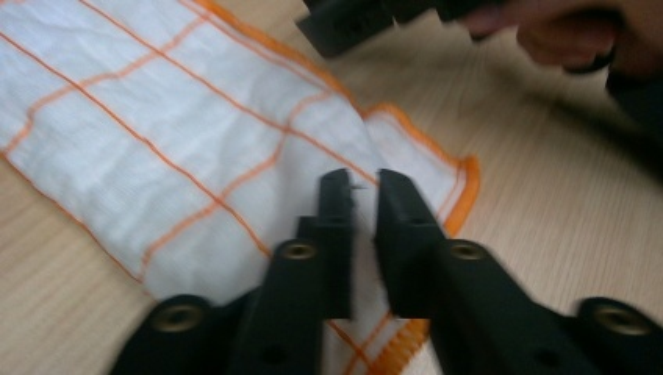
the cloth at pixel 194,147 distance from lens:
150 millimeters
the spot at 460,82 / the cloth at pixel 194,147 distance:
158 millimeters
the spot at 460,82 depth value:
207 millimeters
